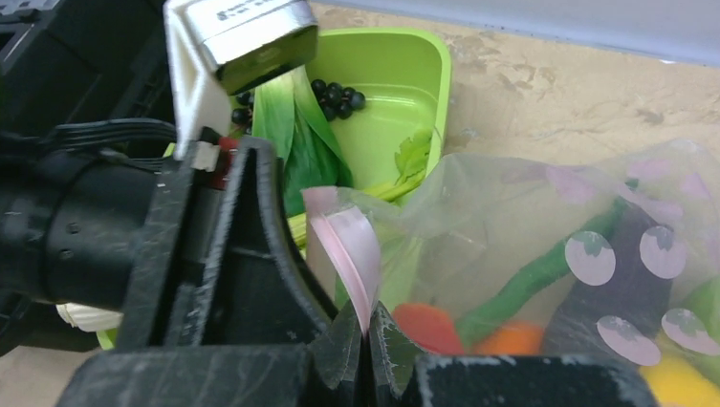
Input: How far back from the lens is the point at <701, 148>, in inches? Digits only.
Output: 13.2
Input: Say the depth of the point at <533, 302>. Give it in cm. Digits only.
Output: 27.6
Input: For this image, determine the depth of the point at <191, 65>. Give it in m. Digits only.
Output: 0.145
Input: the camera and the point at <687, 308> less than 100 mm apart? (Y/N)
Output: N
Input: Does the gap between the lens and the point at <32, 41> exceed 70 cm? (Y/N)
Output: N
